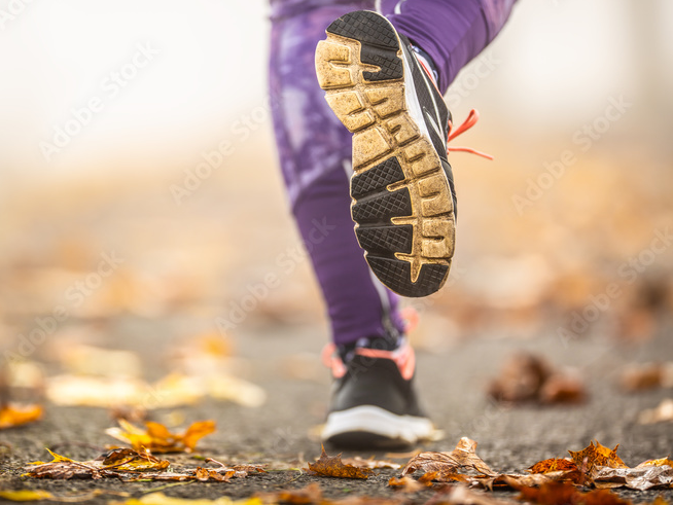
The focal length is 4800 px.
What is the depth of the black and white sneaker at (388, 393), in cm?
445.4
